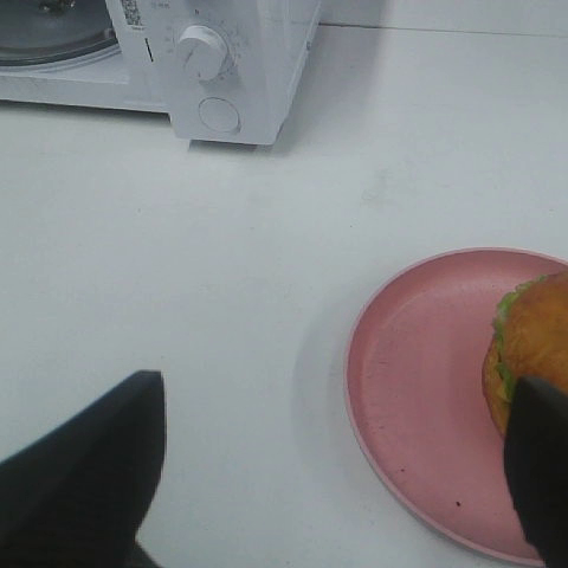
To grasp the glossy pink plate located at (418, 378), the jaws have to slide right.
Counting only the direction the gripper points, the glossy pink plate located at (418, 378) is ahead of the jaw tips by 23cm.
